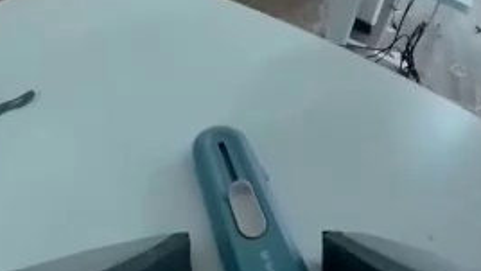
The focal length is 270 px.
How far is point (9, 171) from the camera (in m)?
0.112
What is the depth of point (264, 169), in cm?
13.6
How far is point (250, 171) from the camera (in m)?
0.115
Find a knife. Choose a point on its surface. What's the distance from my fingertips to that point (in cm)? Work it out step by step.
Where the fingertips would meet: pixel (270, 229), depth: about 11.0 cm
Knife: pixel (250, 234), depth: about 9.5 cm
Forward = object depth - fingertip depth = 9.5 - 11.0 = -1.5 cm
Right of the fingertips: about -0.9 cm
Down from the fingertips: about -0.5 cm
Total distance = sqrt(forward^2 + right^2 + down^2) = sqrt((-1.5)^2 + (-0.9)^2 + (-0.5)^2) = 1.8 cm
